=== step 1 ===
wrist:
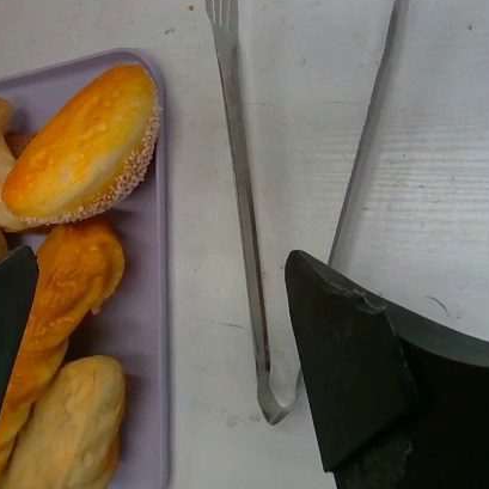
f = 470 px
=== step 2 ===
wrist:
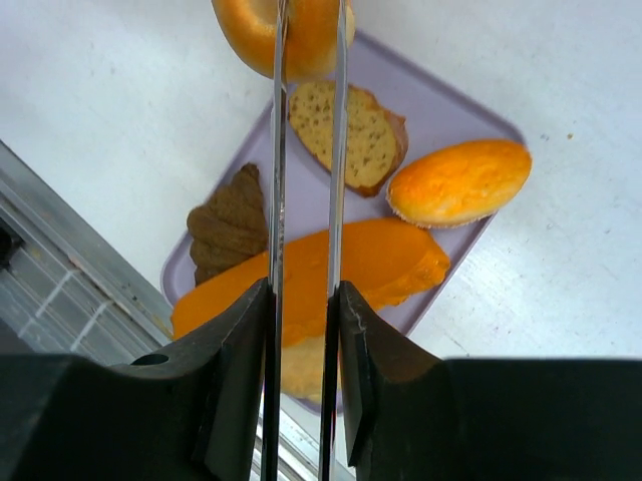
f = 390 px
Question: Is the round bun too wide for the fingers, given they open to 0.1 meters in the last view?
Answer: No

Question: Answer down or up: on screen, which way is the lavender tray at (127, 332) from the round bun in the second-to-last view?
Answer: Down

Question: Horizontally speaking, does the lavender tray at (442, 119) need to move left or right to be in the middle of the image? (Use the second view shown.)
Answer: Left

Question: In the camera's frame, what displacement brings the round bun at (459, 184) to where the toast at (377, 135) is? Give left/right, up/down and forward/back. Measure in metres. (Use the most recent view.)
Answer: 0.054 meters left; 0.048 meters up; 0.044 meters forward

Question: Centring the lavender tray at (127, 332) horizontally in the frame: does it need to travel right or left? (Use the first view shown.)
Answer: Right

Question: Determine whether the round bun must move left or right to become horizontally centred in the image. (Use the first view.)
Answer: Right

